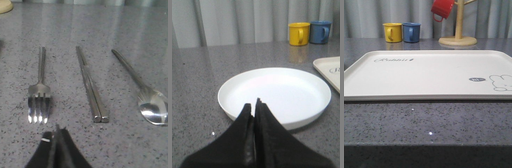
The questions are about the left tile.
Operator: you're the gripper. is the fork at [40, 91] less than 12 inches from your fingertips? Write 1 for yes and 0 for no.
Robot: 1
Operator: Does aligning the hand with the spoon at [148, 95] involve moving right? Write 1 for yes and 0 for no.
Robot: 1
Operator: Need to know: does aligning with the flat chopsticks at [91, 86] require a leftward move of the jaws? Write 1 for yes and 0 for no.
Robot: 0
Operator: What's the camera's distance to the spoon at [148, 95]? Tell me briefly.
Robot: It's about 10.5 inches away.
